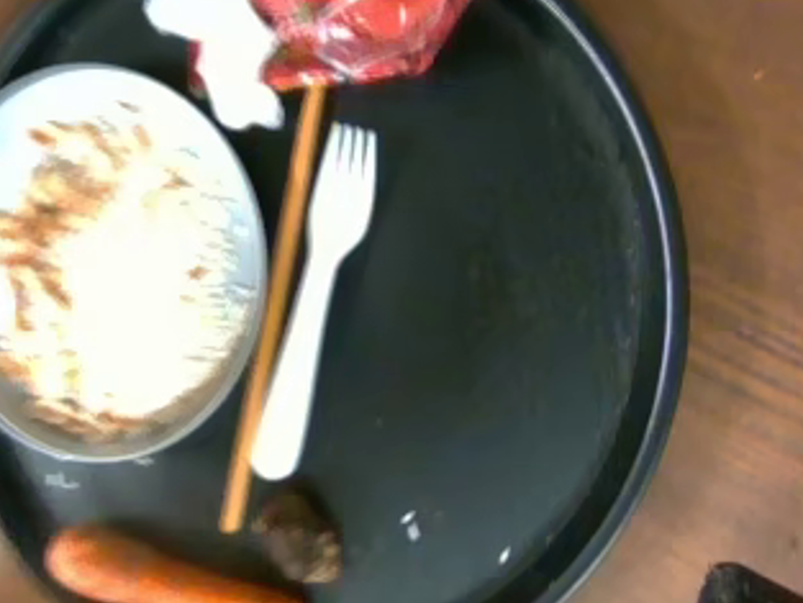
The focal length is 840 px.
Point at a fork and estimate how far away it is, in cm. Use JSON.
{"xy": [345, 186], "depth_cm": 36.6}
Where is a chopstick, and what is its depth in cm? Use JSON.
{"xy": [306, 147], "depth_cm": 37.1}
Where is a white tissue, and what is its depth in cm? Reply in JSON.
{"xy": [196, 1], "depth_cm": 35.9}
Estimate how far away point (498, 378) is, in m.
0.350
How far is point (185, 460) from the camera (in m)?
0.407
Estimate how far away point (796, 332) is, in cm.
31.3
